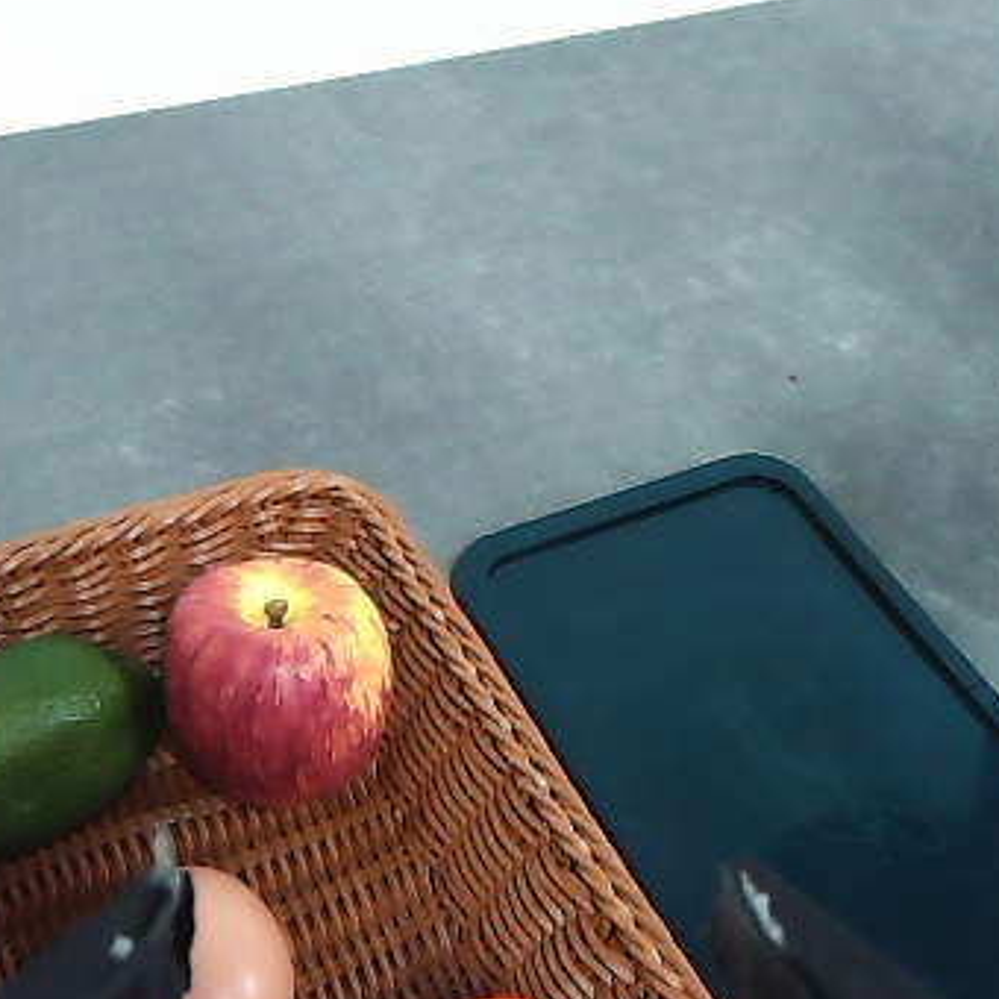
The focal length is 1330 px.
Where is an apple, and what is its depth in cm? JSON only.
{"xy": [274, 662], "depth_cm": 38.3}
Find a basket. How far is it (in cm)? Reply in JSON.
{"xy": [459, 880], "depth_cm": 41.4}
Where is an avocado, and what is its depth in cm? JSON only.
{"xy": [22, 741], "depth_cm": 38.3}
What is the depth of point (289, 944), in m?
0.41
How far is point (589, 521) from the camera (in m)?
0.54
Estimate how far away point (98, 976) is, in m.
0.10
